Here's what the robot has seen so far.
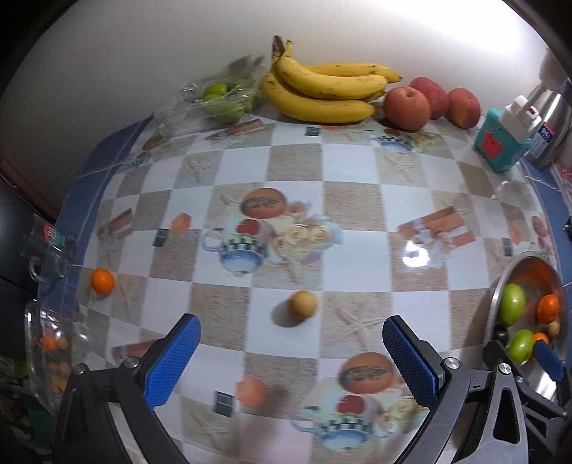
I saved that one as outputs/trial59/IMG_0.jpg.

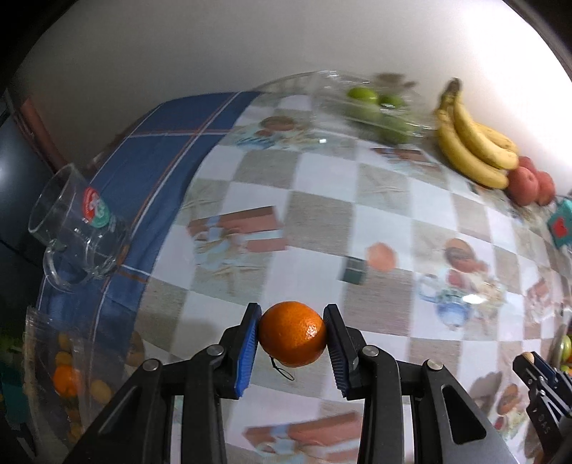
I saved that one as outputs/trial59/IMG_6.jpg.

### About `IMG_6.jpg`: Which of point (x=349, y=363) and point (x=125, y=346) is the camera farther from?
Point (x=125, y=346).

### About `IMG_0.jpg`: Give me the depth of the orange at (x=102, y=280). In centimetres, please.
Approximately 20.0 cm.

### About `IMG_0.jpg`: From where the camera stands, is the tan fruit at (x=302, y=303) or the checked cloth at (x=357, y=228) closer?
The tan fruit.

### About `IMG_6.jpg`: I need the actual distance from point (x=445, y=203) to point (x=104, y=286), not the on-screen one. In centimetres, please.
Approximately 41.6 cm.

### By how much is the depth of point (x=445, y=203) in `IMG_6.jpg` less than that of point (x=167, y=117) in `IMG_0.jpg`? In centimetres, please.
6.1 cm.

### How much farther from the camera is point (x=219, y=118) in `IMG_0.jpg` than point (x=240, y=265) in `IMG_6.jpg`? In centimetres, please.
10.1 cm.

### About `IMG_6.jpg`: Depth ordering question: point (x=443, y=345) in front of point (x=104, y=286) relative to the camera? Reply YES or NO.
YES.

